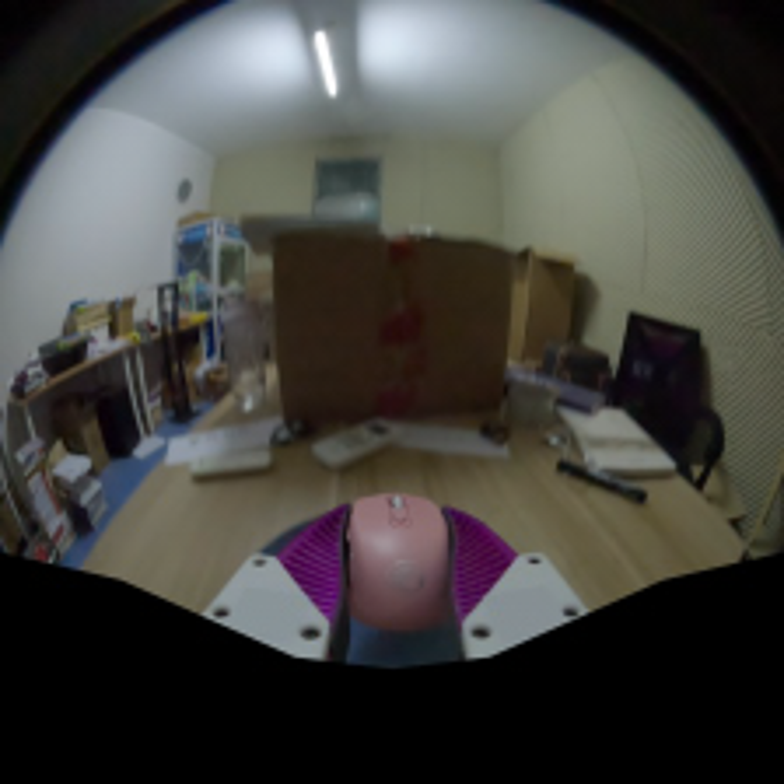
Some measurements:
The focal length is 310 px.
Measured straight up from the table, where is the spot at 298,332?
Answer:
159 millimetres.
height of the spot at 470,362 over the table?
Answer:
96 millimetres.
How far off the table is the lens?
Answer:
222 millimetres.
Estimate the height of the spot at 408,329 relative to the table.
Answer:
157 millimetres.
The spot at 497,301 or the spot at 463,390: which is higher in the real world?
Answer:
The spot at 497,301.
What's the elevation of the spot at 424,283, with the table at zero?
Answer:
232 millimetres.
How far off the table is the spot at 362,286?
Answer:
226 millimetres.
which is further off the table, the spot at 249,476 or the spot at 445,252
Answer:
The spot at 445,252.
